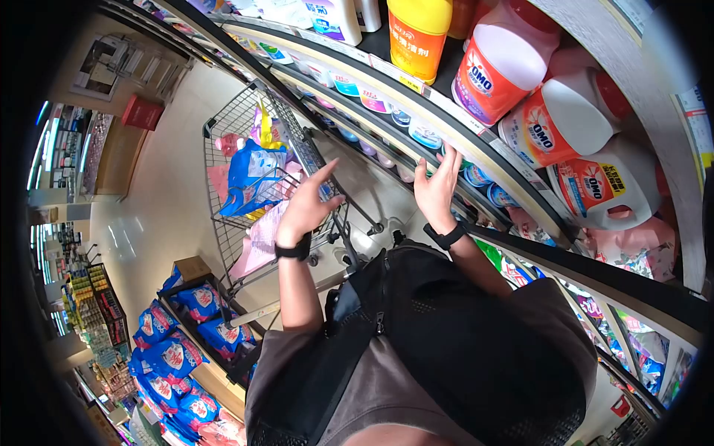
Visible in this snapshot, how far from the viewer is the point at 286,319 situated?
381 mm

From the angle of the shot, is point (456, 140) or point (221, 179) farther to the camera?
point (221, 179)

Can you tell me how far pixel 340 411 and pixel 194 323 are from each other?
5.632ft

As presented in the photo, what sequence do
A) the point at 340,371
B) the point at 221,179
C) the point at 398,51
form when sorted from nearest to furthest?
1. the point at 340,371
2. the point at 398,51
3. the point at 221,179

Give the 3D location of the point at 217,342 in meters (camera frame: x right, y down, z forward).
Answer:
(-1.133, 0.894, 1.196)

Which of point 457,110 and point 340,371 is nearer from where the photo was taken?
point 340,371

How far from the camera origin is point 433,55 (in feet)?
0.78

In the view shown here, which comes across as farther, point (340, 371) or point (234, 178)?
point (234, 178)

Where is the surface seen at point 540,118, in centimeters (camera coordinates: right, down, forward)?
(18.8, -11.3, 18.9)

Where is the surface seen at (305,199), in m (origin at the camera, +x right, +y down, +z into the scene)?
(-0.117, -0.034, 0.380)

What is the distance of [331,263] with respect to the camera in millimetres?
1466

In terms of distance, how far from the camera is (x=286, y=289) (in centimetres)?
37.7

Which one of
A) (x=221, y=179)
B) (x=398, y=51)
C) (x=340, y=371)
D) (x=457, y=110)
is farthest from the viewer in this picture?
(x=221, y=179)

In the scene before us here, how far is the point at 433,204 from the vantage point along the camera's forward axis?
403 mm

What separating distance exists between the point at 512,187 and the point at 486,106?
0.14 meters

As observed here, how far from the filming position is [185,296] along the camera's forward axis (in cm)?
125.0

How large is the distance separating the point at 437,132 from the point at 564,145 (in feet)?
0.65

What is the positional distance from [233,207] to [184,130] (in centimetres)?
192.7

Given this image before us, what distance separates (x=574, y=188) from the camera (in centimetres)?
23.7

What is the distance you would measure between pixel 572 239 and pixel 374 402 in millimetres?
408

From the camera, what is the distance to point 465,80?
241mm

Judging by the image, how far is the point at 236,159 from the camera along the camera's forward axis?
23.14 inches

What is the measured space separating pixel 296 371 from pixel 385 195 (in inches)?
51.57
